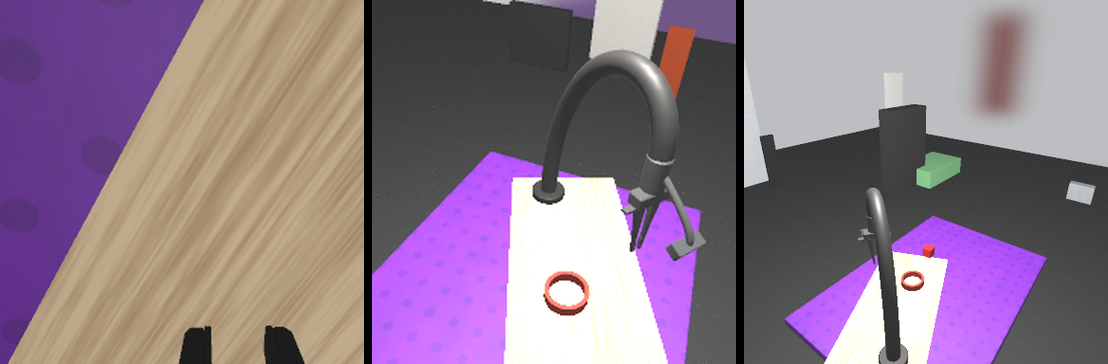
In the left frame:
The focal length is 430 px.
[INFO] pixel column 305, row 339 camera distance (centimetres): 25
[INFO] pixel column 211, row 304 vs pixel column 292, row 89 nearer: pixel column 292, row 89
[INFO] camera-nearest of pixel column 19, row 333 and pixel column 20, row 65: pixel column 20, row 65
[INFO] pixel column 30, row 160 distance from viewpoint (centimetres): 20
[INFO] camera range to pixel column 348, row 279 (centimetres): 23
[INFO] pixel column 348, row 279 → pixel column 211, row 304 length (centimetres): 8
